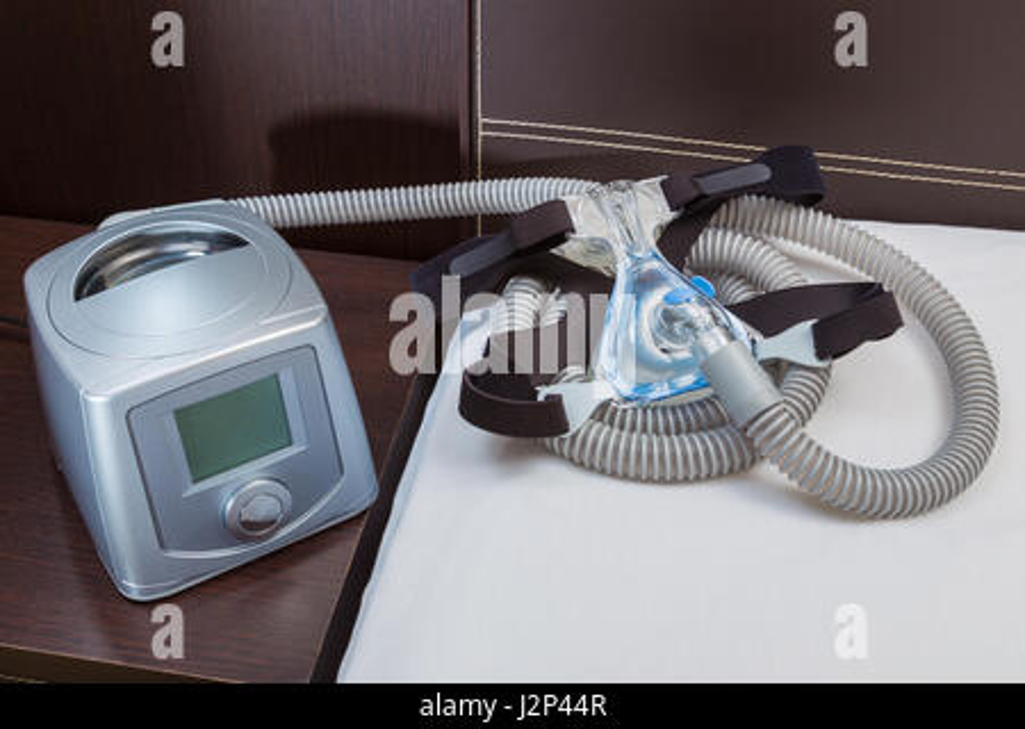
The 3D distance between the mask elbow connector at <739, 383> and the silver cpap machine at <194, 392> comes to 314 mm.
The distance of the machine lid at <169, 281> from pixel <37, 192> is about 370 mm.
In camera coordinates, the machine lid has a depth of 984 mm.
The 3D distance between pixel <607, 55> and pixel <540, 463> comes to 315 mm.
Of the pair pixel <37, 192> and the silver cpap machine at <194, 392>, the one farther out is pixel <37, 192>.
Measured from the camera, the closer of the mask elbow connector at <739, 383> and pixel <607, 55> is the mask elbow connector at <739, 383>.
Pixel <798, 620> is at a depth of 972 mm.
